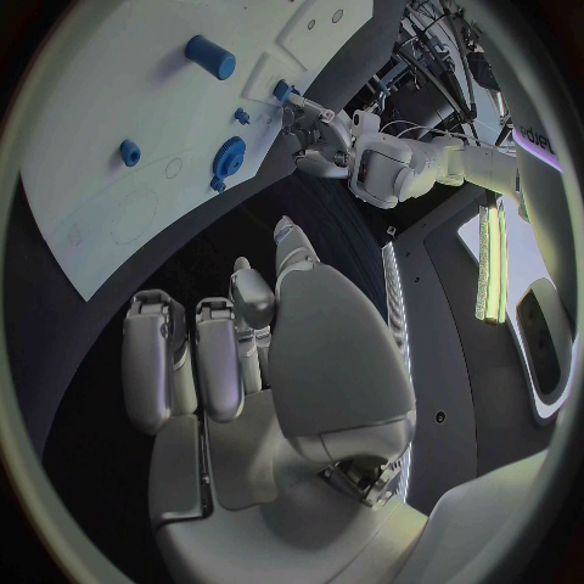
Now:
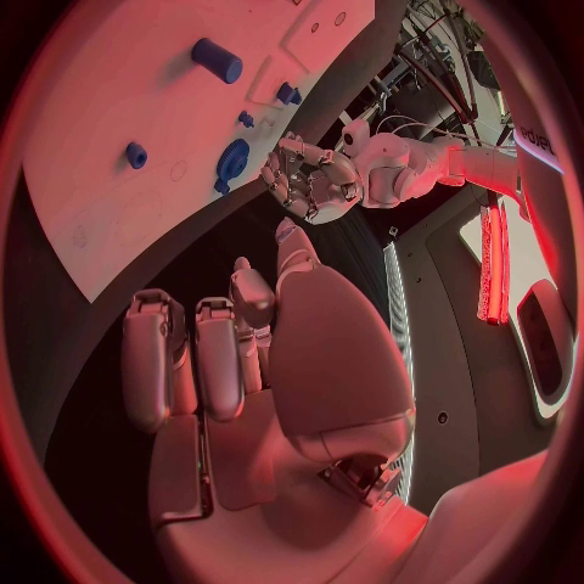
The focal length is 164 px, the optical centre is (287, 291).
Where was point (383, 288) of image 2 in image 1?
[381, 287]
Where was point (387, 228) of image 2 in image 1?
[385, 227]
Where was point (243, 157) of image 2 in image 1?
[240, 155]
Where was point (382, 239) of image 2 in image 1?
[381, 238]
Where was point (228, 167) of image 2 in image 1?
[224, 164]
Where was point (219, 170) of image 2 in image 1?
[215, 168]
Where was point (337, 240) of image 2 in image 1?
[335, 239]
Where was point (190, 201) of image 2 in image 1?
[186, 199]
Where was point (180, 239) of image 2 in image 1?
[176, 237]
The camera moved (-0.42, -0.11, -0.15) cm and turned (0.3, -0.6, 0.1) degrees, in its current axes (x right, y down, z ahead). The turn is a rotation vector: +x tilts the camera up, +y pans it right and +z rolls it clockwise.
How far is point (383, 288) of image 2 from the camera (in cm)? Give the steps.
In image 1: (381, 287)
Lens distortion: too large to triangulate
Depth by eye ~ 217.9 cm
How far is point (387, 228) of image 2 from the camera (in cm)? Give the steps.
In image 1: (385, 227)
Lens distortion: too large to triangulate
Depth by eye ~ 284.9 cm
